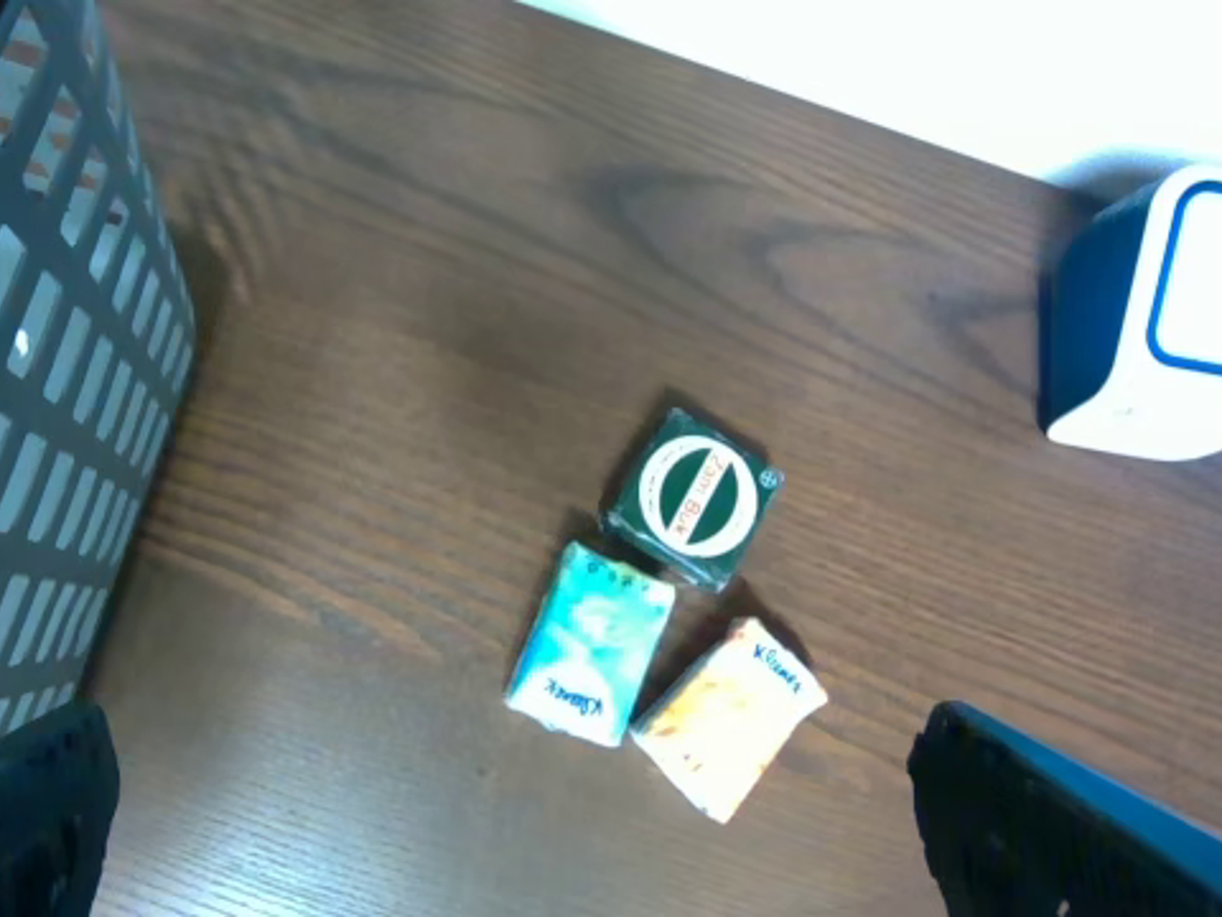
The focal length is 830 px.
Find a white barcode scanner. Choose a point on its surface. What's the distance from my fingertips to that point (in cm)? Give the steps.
Where the fingertips would meet: at (499, 751), depth: about 9.5 cm
White barcode scanner: at (1177, 309), depth: about 37.2 cm
Forward = object depth - fingertip depth = 37.2 - 9.5 = 27.7 cm
Right of the fingertips: about 30.5 cm
Down from the fingertips: about -10.2 cm
Distance = sqrt(forward^2 + right^2 + down^2) = sqrt(27.7^2 + 30.5^2 + (-10.2)^2) = 42.4 cm
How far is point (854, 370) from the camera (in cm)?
43.0
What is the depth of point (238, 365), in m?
0.40
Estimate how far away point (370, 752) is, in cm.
36.3
